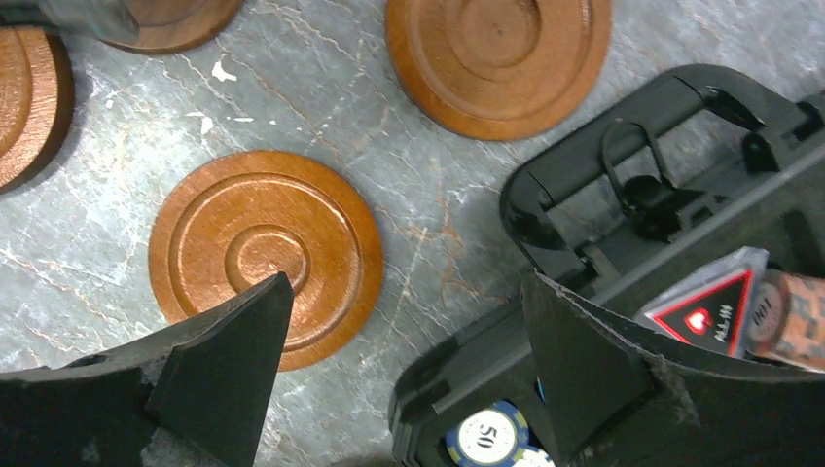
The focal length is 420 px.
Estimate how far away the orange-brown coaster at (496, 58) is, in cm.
20.6
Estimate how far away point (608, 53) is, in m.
0.215
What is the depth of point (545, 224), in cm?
19.3
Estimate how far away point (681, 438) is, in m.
0.063
